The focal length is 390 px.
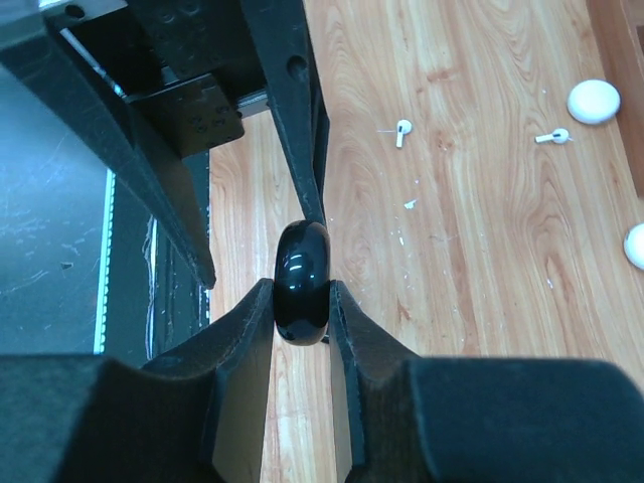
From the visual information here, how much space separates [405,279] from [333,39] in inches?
12.44

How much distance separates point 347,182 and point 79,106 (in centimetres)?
32.2

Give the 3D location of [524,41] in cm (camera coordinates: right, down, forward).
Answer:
(24.7, -23.7, 46.5)

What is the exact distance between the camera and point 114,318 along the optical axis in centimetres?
42.5

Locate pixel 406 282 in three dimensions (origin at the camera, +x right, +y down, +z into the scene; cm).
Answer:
(9.0, 4.5, 40.5)

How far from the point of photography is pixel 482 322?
1.268 ft

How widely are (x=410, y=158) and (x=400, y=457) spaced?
42.5 centimetres

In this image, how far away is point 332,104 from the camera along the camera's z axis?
18.52 inches

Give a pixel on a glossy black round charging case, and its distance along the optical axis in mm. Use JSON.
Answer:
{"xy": [304, 271], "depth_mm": 136}

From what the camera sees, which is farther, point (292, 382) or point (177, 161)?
point (292, 382)

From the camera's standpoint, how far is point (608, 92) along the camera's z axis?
41.3 cm

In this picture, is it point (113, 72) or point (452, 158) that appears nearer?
point (113, 72)

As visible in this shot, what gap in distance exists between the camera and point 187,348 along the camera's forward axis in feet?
0.276

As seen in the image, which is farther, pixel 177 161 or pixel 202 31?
pixel 177 161

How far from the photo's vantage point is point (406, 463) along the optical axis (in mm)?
40

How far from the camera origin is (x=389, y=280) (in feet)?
1.336

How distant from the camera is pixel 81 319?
429mm

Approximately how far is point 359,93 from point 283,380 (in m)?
0.338
